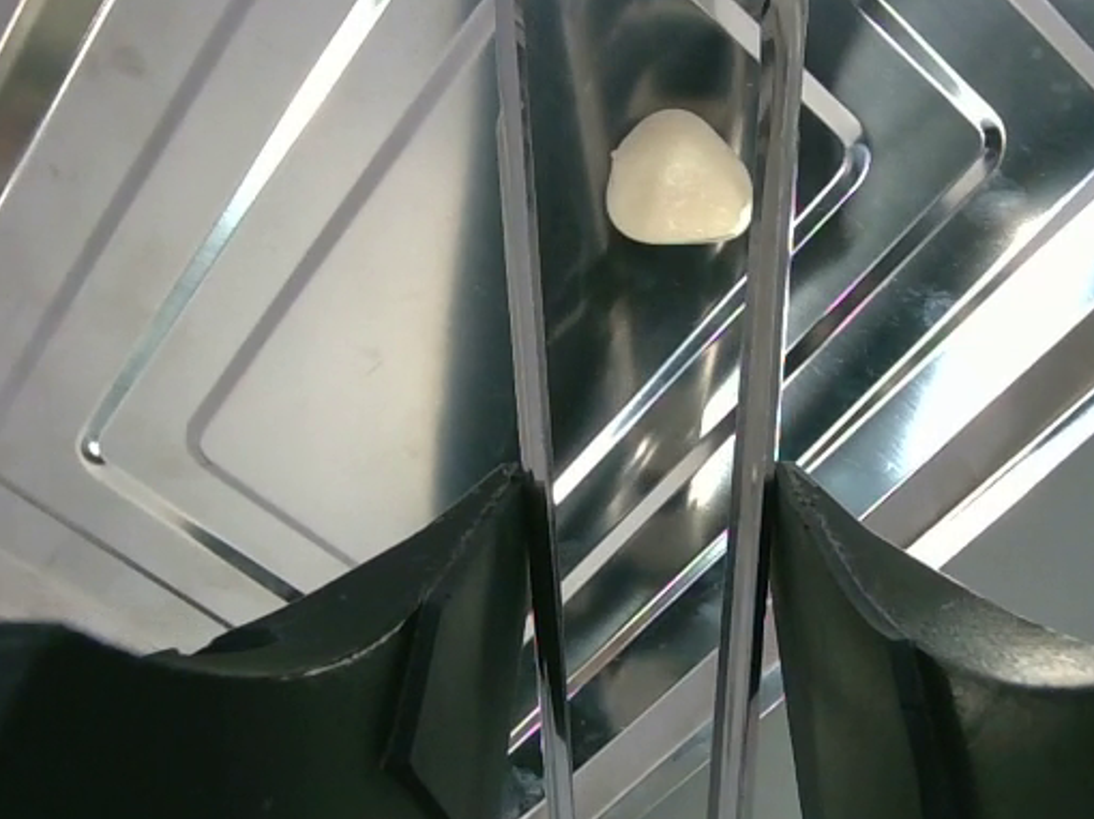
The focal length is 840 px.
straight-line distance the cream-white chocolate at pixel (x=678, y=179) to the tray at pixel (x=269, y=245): 10.2 cm
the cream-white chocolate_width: 3.2 cm
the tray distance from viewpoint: 20.5 cm
